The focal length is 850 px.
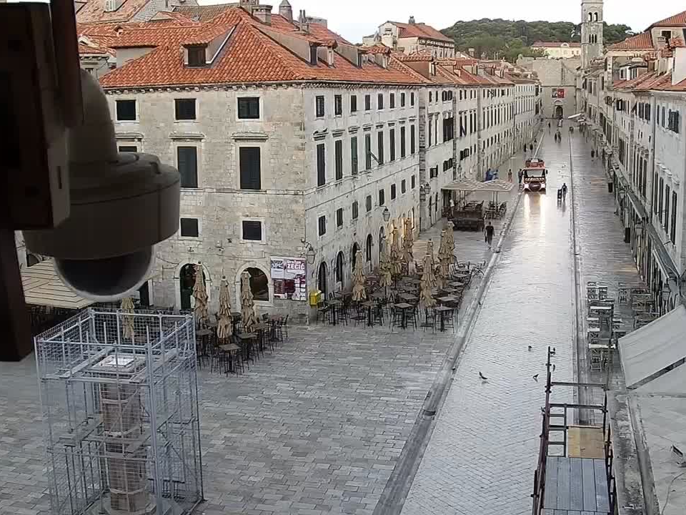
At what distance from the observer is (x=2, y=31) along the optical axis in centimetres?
138

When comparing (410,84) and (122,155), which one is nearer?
(122,155)

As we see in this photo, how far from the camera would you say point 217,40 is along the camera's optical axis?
27.9m

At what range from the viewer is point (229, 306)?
23155mm

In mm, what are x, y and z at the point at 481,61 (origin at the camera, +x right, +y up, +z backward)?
(12161, 17186, -74640)

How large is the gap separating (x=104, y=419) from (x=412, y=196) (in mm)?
30073

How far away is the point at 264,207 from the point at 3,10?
25.3 metres

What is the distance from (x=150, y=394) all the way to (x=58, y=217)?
11.2m

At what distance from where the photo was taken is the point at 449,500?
14.5 m

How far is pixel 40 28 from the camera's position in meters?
1.43

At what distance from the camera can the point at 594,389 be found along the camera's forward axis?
20289mm

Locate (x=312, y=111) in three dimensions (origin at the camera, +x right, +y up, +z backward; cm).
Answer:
(-95, 456, -2651)

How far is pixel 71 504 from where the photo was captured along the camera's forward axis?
42.3 feet

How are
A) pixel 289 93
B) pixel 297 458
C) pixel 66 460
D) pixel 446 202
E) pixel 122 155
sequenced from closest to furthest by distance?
pixel 122 155 → pixel 66 460 → pixel 297 458 → pixel 289 93 → pixel 446 202

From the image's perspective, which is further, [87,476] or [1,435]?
[1,435]

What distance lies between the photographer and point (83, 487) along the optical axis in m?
13.1

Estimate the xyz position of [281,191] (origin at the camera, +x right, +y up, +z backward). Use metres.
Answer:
(-1.89, 2.04, -26.27)

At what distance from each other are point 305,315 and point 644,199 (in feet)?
44.5

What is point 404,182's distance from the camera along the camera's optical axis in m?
39.6

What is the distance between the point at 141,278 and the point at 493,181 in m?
51.9

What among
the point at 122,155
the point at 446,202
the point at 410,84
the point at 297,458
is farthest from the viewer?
the point at 446,202

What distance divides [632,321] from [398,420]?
33.3 ft

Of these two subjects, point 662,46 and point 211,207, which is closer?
point 211,207
